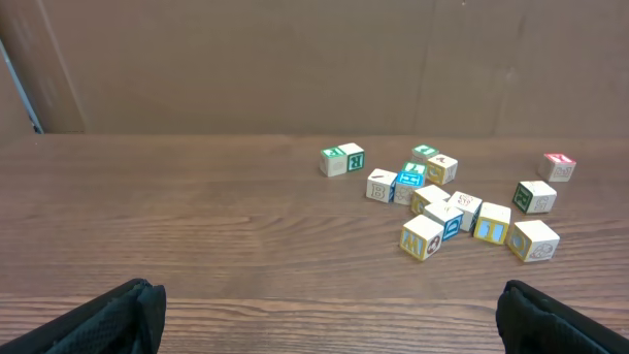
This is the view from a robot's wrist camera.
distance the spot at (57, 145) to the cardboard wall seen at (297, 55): 0.45 m
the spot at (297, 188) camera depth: 0.46 m
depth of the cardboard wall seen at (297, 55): 0.57 m
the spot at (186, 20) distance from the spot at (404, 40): 0.36 m
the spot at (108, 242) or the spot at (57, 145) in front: The spot at (108, 242)
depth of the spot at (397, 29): 0.54 m
